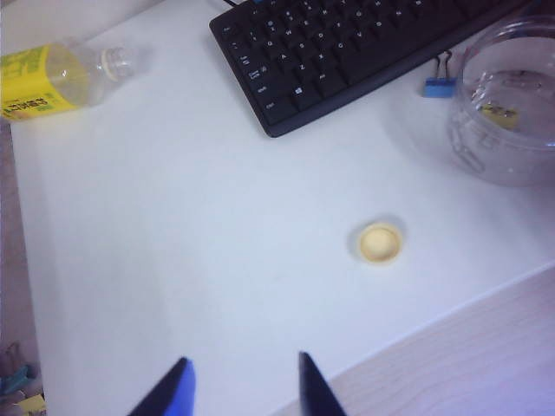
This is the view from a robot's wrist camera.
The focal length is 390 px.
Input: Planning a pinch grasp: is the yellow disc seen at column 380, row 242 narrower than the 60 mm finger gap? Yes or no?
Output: yes
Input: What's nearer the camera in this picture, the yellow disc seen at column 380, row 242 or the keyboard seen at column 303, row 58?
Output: The yellow disc is in front.
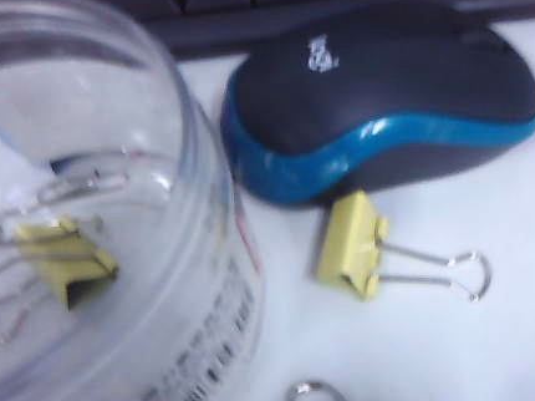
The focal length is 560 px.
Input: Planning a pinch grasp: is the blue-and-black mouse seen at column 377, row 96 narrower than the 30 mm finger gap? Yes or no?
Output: no
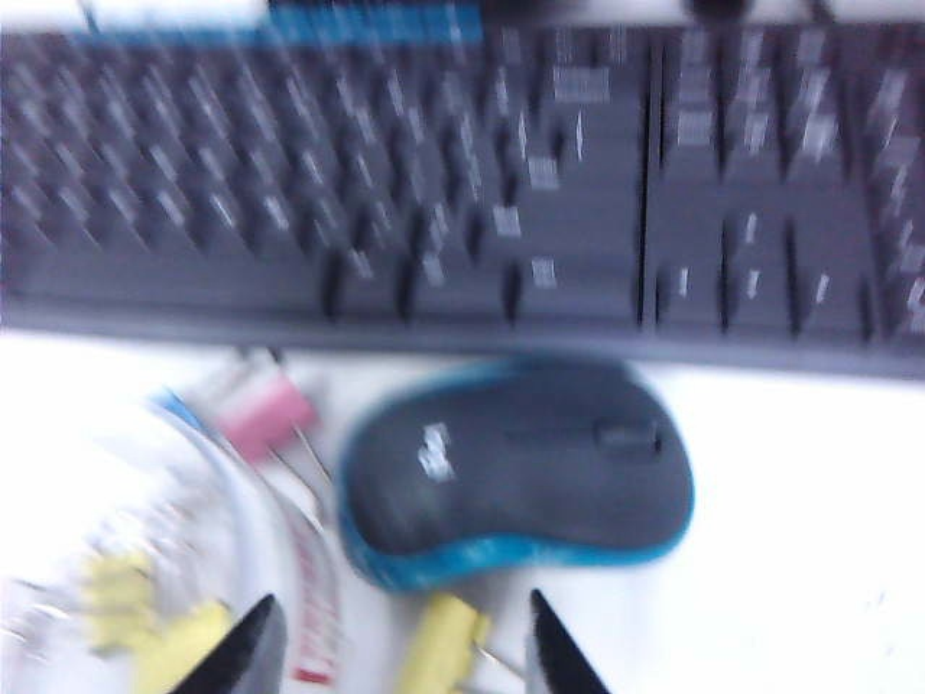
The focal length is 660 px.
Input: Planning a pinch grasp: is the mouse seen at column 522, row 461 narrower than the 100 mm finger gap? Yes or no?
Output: yes
